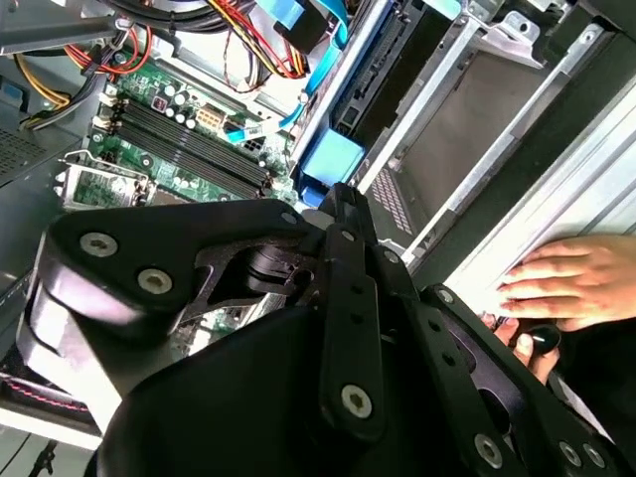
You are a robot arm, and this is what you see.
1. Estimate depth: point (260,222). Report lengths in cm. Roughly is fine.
11 cm
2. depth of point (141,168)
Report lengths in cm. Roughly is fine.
35 cm
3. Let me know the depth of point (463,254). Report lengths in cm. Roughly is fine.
21 cm
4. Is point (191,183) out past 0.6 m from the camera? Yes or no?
No
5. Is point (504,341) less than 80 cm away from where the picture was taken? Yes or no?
Yes
